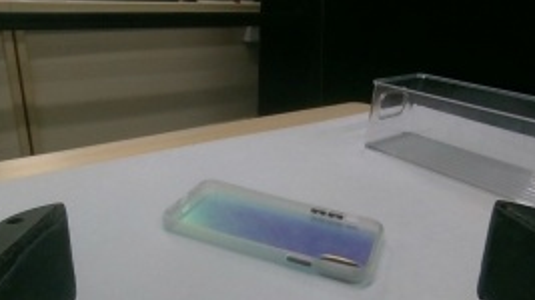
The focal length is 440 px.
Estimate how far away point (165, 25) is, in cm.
117.1
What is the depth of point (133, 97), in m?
1.624
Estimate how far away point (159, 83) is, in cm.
167.0
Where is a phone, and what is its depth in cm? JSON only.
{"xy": [315, 239], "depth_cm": 30.5}
